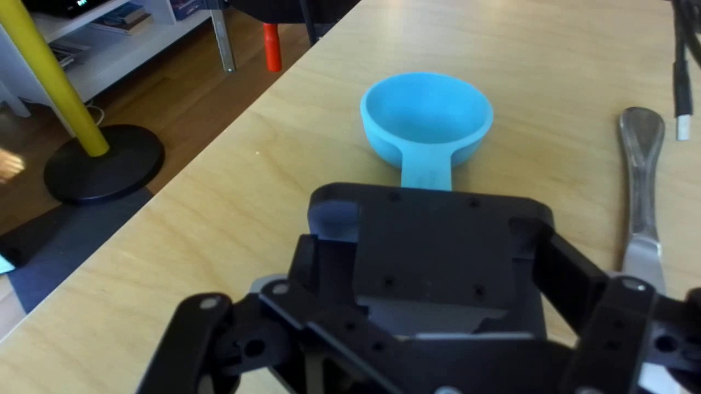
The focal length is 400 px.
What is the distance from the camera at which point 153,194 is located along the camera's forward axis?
3.931 ft

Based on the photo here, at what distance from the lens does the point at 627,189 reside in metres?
0.222

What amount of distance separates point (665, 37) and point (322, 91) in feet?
0.957

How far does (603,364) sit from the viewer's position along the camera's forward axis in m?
0.077

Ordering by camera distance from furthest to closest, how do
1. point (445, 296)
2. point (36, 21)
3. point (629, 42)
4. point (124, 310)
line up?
point (36, 21)
point (629, 42)
point (124, 310)
point (445, 296)

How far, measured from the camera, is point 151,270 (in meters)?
0.186

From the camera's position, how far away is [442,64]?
1.000ft

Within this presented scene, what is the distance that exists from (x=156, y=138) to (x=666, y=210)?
4.517ft

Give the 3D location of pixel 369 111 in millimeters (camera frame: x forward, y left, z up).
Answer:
(223, -9, 49)

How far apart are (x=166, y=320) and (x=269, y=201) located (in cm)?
7.5

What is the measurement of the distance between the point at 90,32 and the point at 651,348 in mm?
1875

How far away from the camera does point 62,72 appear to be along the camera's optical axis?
1.050 m

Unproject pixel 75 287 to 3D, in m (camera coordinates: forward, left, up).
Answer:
(0.180, 0.125, -0.039)

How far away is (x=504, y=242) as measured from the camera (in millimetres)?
138

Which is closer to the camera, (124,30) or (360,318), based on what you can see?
(360,318)

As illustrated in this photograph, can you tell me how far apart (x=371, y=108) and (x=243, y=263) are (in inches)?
4.27

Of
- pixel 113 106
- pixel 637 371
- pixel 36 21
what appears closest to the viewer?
pixel 637 371

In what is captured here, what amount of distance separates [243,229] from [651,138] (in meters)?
0.246

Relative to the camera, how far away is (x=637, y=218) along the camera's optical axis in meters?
0.204

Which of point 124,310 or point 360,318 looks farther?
point 124,310

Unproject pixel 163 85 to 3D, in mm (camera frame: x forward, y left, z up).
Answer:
(1570, 742, 446)

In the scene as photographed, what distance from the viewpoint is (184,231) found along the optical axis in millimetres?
201

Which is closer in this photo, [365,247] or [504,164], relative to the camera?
[365,247]
